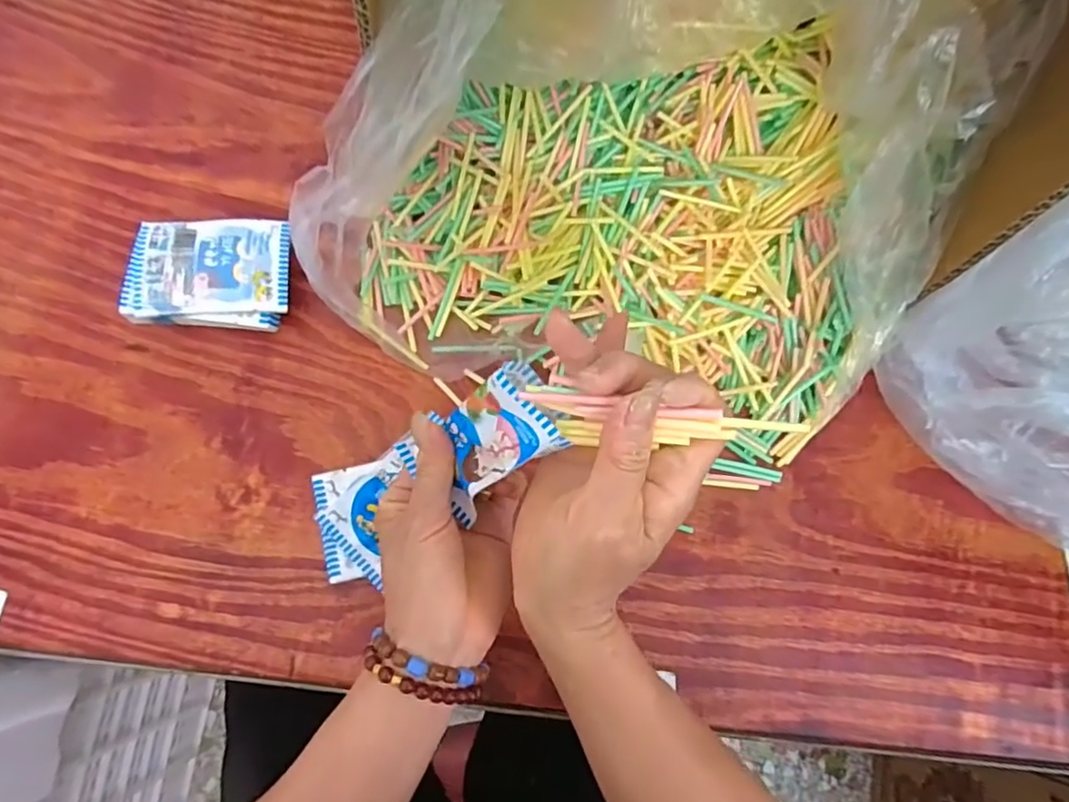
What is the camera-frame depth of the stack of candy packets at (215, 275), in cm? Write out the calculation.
Opposite edges: (127, 265), (289, 276)
Real size across the line of sight ≈ 11.6 cm
Size in the image = √((289 − 127)² + (276 − 265)²) = 162 px
Focal length ≈ 610 px
Distance from the camera = focal length × real size / size in the image = 610 × 11.6 / 162 = 43.7 cm
